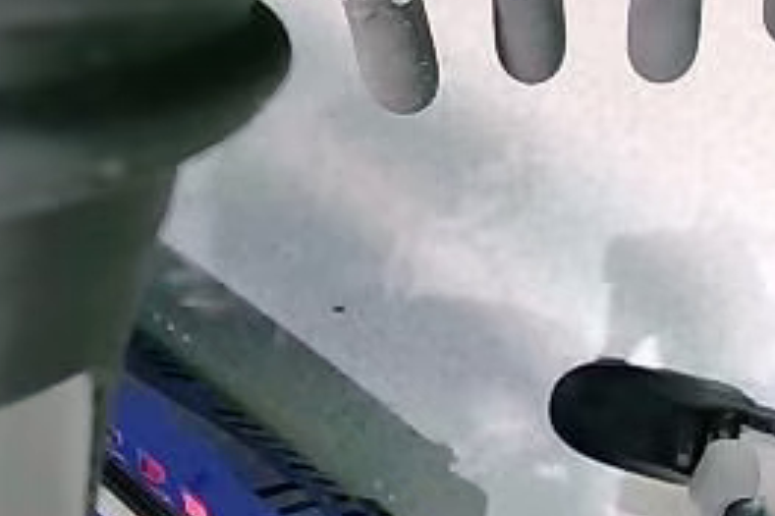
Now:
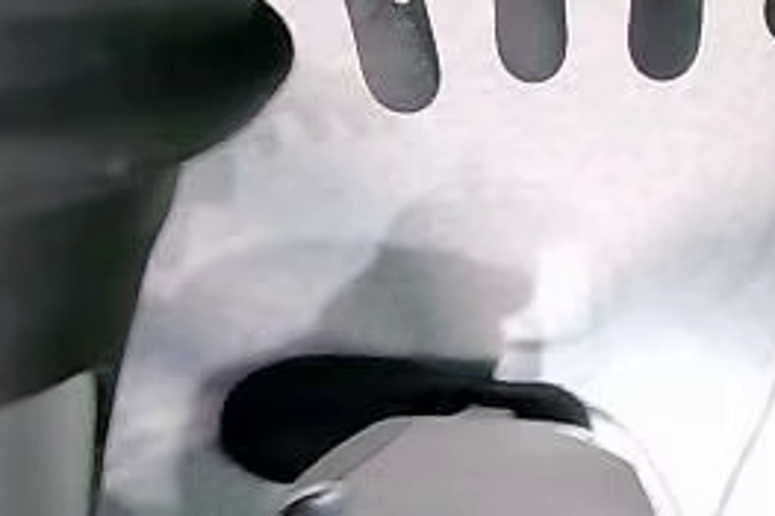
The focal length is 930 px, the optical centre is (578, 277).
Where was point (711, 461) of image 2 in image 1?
out of view
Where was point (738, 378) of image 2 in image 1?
out of view
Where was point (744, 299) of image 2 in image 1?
out of view
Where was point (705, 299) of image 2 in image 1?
out of view
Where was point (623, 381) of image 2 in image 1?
out of view
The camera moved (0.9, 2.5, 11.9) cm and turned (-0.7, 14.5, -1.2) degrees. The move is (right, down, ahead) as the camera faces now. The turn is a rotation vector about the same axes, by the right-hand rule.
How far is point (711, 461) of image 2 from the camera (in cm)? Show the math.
In image 1: out of view, so can't triangulate
Depth by eye ≈ 57.2 cm
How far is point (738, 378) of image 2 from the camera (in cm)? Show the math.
In image 1: out of view, so can't triangulate
Depth by eye ≈ 57.7 cm
